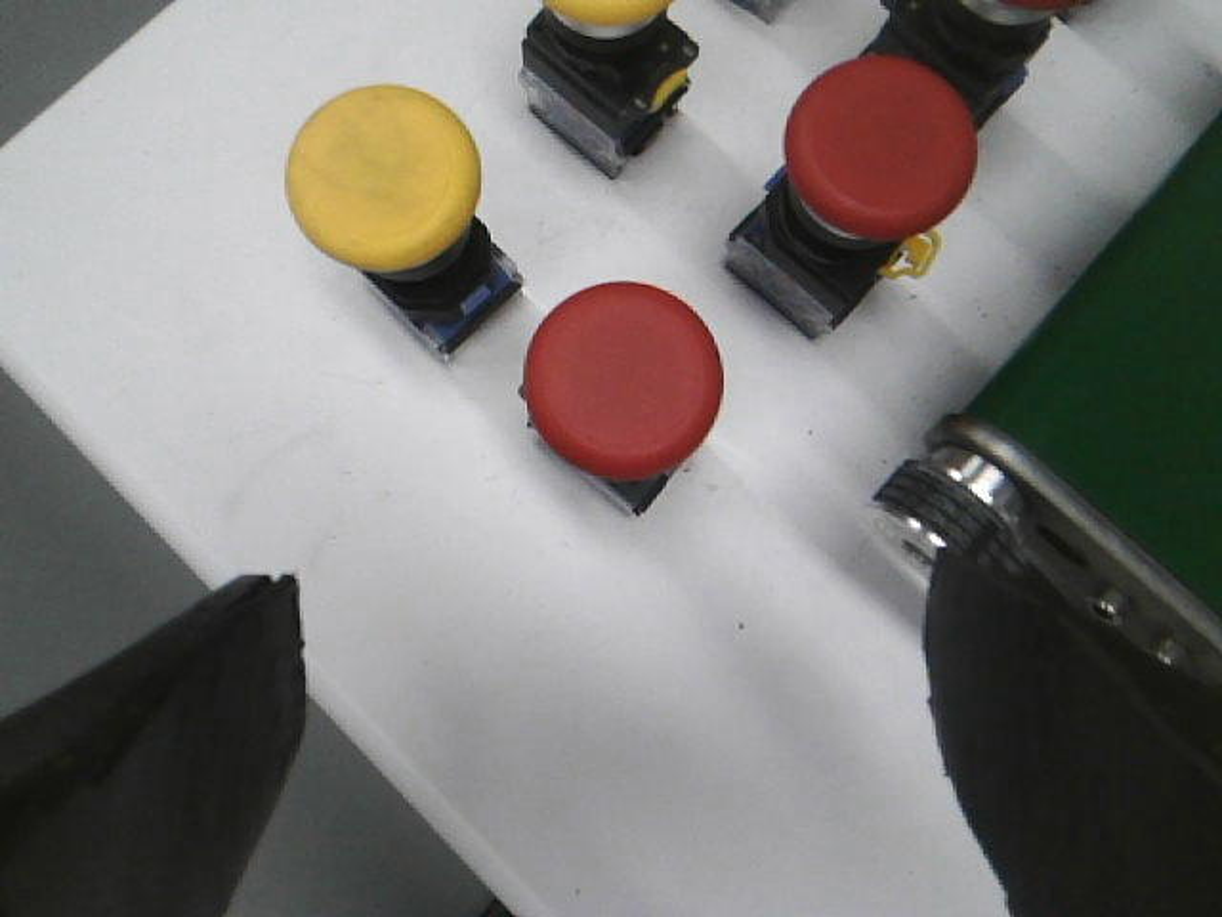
If a sheet slid horizontally across the camera's lens and covered the red button @ column 621, row 390 before the yellow button @ column 384, row 163, which side did it come in from, right or left?
(A) right
(B) left
A

If every pixel's x is replaced by the image width minus x, which side of the yellow button @ column 384, row 163 does the red button @ column 621, row 390 land on, left or right?
(A) left
(B) right
A

